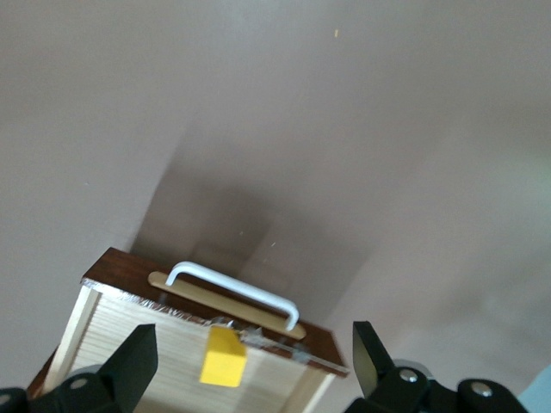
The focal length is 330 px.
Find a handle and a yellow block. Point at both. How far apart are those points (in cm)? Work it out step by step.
Handle: pixel (238, 286), depth: about 39.8 cm
Yellow block: pixel (222, 356), depth: about 39.8 cm
Difference across the image: about 8.7 cm
Depth difference = 39.8 - 39.8 = 0.0 cm
Distance = sqrt(difference across the image^2 + depth difference^2) = sqrt(8.7^2 + 0.0^2) = 8.7 cm
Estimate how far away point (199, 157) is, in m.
0.479
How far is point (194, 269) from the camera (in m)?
0.385
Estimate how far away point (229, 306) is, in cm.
40.5
